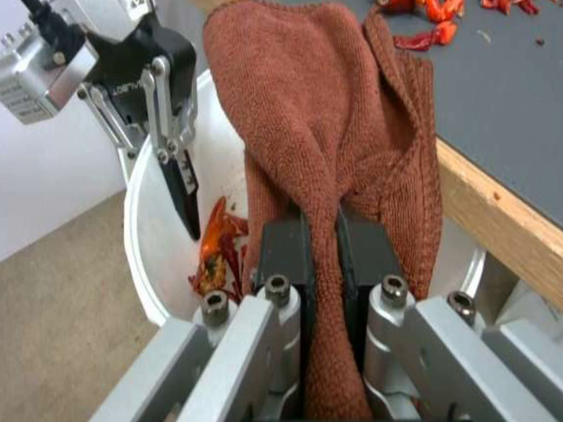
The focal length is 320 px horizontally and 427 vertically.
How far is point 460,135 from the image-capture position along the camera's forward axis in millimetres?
172

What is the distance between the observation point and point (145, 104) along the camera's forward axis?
23.1 centimetres

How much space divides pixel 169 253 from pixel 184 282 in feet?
0.068

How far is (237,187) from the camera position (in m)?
0.317

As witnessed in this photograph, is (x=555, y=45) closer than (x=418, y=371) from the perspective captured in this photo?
No

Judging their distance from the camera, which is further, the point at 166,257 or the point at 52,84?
the point at 166,257

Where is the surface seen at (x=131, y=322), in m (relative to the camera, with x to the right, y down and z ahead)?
(-0.393, 0.222, 0.853)

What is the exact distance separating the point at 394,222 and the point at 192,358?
0.098 metres

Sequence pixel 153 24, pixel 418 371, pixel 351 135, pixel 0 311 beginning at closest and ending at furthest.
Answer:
pixel 418 371, pixel 351 135, pixel 153 24, pixel 0 311

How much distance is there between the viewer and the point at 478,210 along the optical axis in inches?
6.27

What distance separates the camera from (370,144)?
0.476 feet

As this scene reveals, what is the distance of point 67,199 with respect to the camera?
38.61 inches

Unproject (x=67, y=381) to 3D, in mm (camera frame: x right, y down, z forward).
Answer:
(-502, 300, 764)

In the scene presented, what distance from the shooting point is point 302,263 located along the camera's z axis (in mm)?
97

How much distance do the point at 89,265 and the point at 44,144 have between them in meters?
0.274

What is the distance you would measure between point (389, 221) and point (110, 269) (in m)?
0.966

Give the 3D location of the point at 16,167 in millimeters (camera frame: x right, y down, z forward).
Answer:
(-688, -85, 846)

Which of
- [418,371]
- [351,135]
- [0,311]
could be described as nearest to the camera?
[418,371]

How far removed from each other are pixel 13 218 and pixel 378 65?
1.080 m

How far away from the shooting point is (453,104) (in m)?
0.187

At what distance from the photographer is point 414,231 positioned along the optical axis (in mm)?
138

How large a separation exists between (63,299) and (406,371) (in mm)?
1022

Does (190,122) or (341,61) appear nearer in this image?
(341,61)
